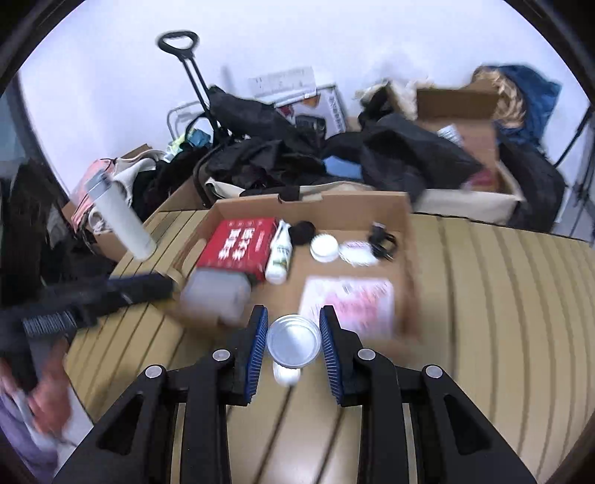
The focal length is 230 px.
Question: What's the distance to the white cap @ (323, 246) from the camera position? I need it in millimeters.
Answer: 308 mm

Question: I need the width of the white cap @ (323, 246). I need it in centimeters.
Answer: 3.8 cm

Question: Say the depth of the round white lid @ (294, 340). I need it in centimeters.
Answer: 11.6 cm

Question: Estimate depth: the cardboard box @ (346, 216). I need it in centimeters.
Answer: 32.2 cm

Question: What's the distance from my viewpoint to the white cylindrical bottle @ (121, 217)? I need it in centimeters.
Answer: 35.3 cm

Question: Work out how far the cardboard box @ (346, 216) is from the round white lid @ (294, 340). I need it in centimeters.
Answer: 24.1 cm

